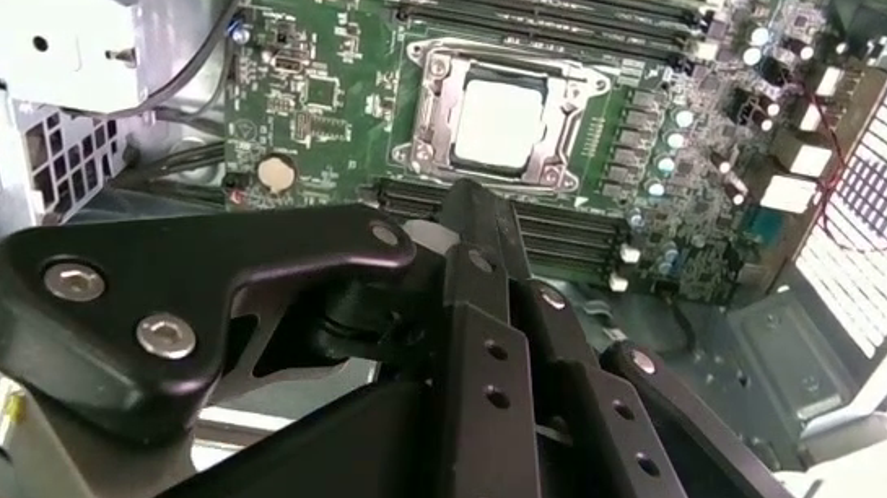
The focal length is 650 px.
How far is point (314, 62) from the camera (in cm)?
32.9
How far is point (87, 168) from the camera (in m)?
0.335
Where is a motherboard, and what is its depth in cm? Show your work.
Pixel: (598, 46)
Edges: (234, 73), (844, 91)
Span in the image = √((844 − 234)² + (91 − 73)²) = 610 px
Physical span ≈ 30.2 cm
Depth = focal length × physical span / span in the image = 650 × 30.2 / 610 = 32.2 cm
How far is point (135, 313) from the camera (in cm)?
7.5
